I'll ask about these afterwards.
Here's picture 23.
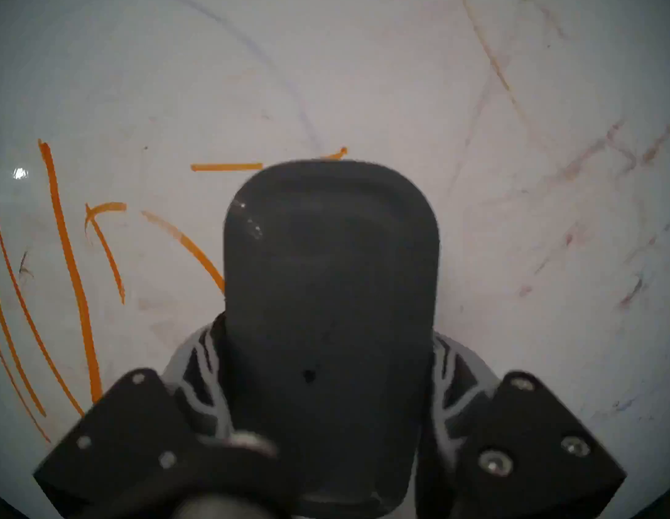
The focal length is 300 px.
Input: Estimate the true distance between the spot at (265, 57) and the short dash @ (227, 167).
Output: 4.1 centimetres
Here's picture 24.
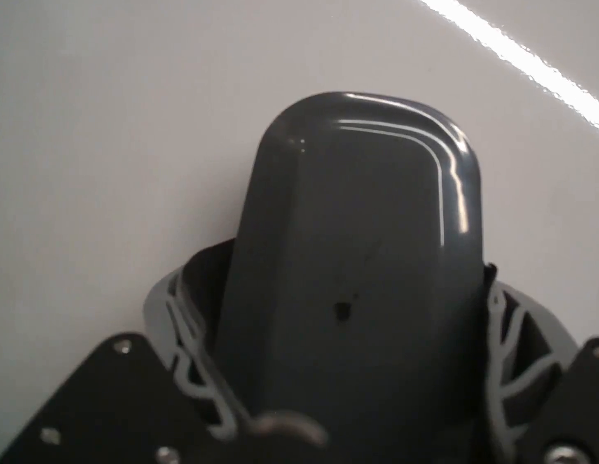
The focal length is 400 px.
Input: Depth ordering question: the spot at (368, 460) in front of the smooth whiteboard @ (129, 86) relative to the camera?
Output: Yes
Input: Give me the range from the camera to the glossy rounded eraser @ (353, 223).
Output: It's 9.6 centimetres away.
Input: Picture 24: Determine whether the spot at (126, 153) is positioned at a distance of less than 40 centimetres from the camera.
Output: Yes
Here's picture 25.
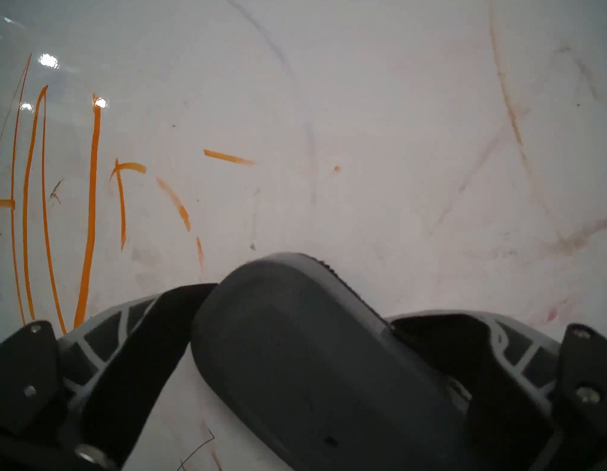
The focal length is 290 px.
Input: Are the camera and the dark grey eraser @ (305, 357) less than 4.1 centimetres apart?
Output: No
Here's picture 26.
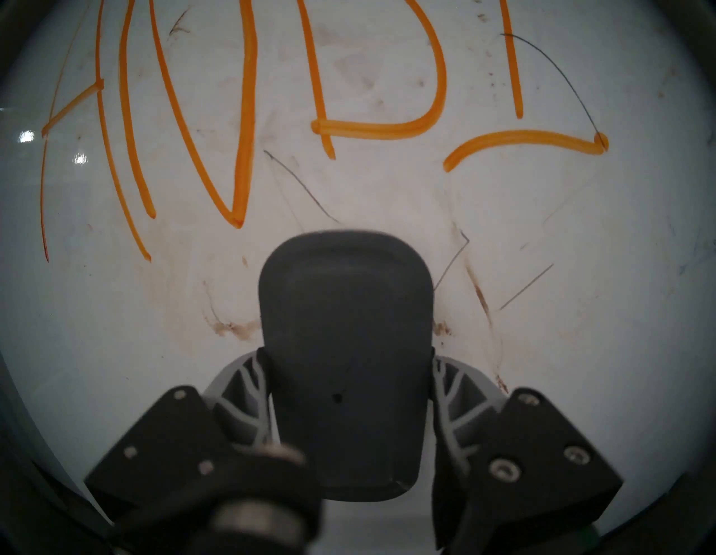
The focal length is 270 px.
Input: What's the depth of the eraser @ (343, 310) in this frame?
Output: Around 8.7 centimetres.
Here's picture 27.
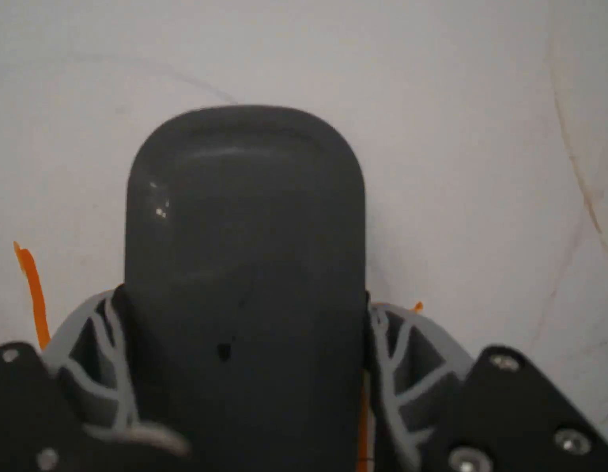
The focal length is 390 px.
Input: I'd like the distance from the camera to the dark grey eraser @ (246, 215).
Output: Around 9.1 centimetres.
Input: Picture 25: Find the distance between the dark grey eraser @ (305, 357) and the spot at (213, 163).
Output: I get 8.0 centimetres.
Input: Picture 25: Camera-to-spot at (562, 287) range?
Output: Maybe 9.0 centimetres.
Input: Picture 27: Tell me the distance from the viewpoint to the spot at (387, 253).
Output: About 11.0 centimetres from the camera.
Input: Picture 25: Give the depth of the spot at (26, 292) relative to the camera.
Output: The depth is 15.1 centimetres.
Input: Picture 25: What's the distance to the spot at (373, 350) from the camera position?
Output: Its depth is about 8.9 centimetres.
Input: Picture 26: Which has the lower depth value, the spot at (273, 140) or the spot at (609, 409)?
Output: It looks like the spot at (273, 140) is nearer.
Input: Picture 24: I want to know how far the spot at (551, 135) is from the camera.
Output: Close to 15.7 centimetres.
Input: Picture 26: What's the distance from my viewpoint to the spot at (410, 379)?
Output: Estimated at 10.0 centimetres.
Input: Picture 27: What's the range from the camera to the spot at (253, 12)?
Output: Close to 10.0 centimetres.
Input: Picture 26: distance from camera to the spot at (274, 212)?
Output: The camera is 10.3 centimetres from the spot at (274, 212).
